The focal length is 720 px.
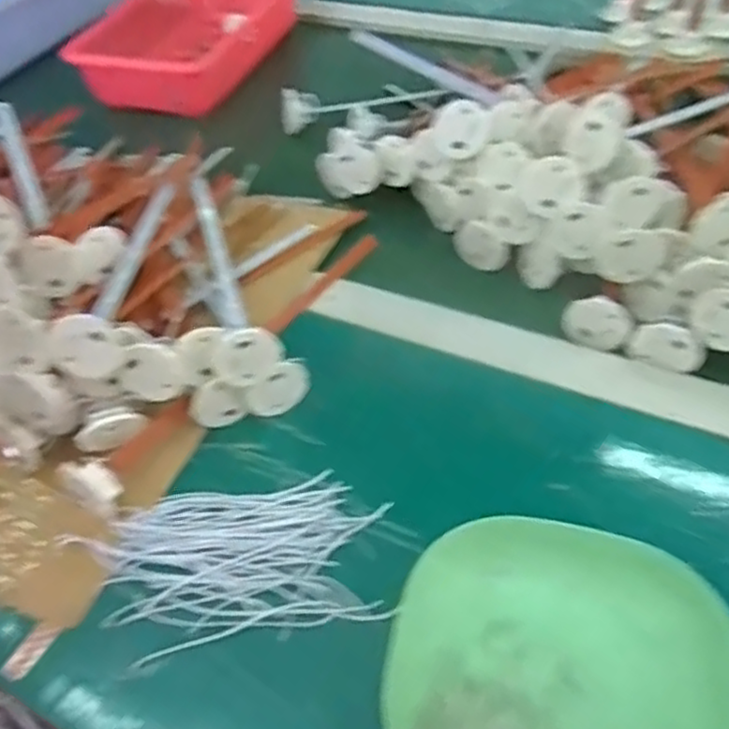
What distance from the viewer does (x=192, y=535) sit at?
1.262 feet

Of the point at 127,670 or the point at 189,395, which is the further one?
the point at 189,395

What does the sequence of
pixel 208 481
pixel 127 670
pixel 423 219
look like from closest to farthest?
1. pixel 127 670
2. pixel 208 481
3. pixel 423 219

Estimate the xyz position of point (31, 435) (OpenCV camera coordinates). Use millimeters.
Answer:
(-202, 43, 415)

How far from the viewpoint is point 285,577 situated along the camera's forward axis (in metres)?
0.369

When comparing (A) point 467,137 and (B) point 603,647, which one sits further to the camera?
(A) point 467,137

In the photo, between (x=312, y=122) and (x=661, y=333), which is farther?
(x=312, y=122)

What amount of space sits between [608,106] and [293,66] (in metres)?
0.394

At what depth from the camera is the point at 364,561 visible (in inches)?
14.87

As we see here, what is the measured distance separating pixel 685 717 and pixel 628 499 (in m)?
0.128

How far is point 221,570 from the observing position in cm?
37.4

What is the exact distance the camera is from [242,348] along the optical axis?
1.310 ft

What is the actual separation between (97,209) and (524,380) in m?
0.331

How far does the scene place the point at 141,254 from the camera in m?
0.487

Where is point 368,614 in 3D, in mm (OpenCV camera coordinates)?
(2, 127, 358)

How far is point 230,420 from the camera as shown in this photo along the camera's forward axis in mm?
438

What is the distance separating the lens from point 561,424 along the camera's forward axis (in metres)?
0.446

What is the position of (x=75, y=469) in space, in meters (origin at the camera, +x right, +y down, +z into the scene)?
(-0.162, 0.059, 0.386)

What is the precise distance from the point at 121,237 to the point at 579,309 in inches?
12.03

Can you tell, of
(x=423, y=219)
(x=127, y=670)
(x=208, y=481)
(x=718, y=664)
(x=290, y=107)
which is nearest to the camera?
(x=718, y=664)

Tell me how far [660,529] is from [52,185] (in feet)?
1.791

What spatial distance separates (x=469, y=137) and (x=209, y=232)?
201 millimetres

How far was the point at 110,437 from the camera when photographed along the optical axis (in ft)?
1.315
